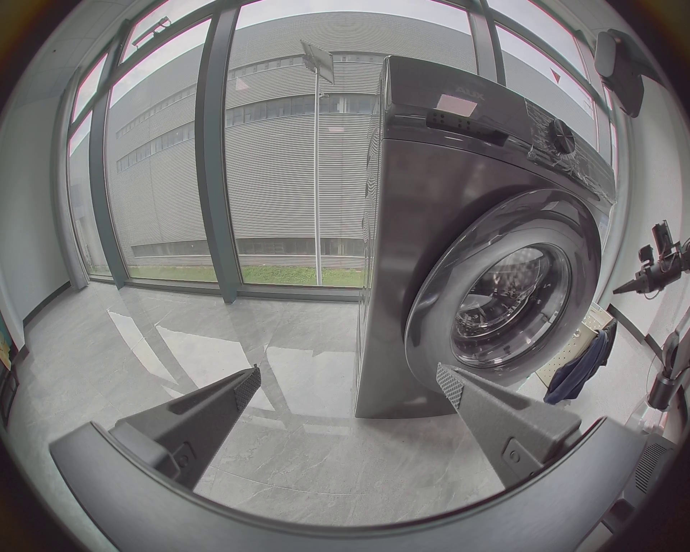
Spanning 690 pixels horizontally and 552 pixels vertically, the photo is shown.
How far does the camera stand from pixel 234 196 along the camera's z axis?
2.959ft

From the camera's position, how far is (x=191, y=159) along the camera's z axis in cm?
76.4

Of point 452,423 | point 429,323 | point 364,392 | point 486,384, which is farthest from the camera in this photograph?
point 452,423

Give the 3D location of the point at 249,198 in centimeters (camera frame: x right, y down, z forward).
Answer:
(-51.4, -41.7, 91.0)

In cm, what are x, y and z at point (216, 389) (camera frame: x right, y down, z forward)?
(-5.6, 5.0, 6.4)

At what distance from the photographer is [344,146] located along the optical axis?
0.779m

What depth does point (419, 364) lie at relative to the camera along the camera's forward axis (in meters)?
0.309

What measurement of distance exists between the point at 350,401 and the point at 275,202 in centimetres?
97.0

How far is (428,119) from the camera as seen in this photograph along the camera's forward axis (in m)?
0.169

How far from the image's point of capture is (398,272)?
0.870 feet

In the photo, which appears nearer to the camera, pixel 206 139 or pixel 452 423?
pixel 452 423

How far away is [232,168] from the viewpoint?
83.0 centimetres

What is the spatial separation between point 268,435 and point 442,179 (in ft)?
2.430

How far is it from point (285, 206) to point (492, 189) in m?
0.923

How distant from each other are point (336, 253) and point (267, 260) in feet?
1.367

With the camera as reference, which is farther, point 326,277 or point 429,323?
point 326,277

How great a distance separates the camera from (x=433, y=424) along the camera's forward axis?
47.0cm

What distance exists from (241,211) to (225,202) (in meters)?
0.112

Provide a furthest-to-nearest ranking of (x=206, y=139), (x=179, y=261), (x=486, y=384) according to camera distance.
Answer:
1. (x=179, y=261)
2. (x=206, y=139)
3. (x=486, y=384)

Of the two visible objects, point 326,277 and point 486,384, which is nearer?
point 486,384

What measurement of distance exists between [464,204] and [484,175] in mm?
50

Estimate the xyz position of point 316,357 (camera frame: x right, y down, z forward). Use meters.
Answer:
(-0.116, 0.340, 0.733)

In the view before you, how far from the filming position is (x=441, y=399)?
16.94 inches
